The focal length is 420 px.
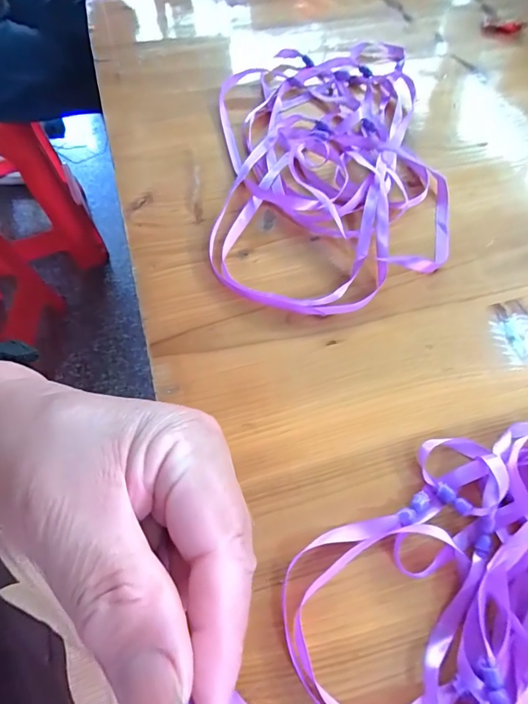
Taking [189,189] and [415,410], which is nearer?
[415,410]

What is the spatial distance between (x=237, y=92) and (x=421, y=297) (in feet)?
0.988

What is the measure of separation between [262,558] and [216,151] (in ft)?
1.168

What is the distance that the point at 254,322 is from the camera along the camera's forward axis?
0.316 m

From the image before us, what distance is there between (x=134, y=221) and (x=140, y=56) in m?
0.269

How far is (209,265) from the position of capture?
0.340 metres

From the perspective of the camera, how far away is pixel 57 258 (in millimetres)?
1254

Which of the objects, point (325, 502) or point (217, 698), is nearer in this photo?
point (217, 698)

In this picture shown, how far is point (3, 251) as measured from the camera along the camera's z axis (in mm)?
993

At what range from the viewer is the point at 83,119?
1621 millimetres

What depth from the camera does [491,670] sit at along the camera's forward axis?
20.0 cm

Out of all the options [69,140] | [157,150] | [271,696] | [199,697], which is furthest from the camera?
[69,140]

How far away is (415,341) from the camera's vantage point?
311 millimetres

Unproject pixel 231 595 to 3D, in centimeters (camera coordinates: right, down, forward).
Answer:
(-0.8, 6.1, 10.6)

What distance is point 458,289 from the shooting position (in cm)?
33.5

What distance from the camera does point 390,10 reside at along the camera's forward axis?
0.554m

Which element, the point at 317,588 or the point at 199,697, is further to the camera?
the point at 317,588

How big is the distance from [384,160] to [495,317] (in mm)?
177

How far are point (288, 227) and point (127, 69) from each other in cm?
29.7

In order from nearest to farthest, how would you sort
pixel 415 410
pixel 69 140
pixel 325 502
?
pixel 325 502 → pixel 415 410 → pixel 69 140

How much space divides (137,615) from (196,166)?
38.2 cm

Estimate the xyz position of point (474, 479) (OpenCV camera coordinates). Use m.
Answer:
(0.126, 0.076, 0.253)

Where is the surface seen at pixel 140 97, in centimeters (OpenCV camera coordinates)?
(-13.0, -26.8, 44.6)
